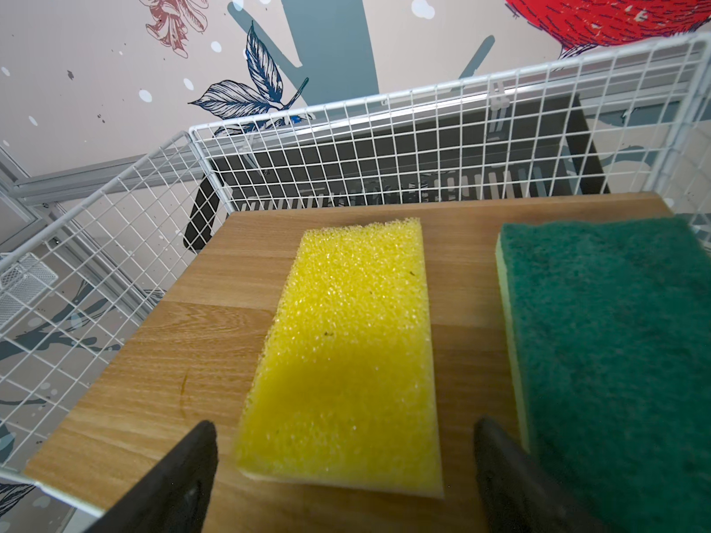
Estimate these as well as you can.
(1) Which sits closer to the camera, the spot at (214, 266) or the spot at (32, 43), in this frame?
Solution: spot at (214, 266)
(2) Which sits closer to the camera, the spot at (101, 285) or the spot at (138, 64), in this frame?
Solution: spot at (138, 64)
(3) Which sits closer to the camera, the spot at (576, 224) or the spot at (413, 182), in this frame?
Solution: spot at (576, 224)
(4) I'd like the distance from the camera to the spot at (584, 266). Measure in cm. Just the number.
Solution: 12.2
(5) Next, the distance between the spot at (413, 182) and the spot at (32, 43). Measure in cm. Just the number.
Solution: 50.7
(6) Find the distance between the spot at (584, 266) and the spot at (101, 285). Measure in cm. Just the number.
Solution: 82.0
